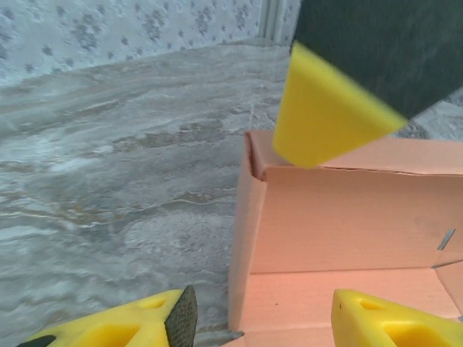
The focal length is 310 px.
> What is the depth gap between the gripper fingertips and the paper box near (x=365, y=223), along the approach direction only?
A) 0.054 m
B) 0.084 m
B) 0.084 m
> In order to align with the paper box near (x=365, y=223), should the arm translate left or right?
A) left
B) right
B) right
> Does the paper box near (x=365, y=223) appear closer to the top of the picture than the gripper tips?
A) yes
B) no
A) yes
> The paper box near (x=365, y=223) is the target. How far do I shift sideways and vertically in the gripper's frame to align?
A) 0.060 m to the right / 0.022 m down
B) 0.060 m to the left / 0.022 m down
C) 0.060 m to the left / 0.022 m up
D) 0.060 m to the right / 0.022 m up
A) 0.060 m to the right / 0.022 m down
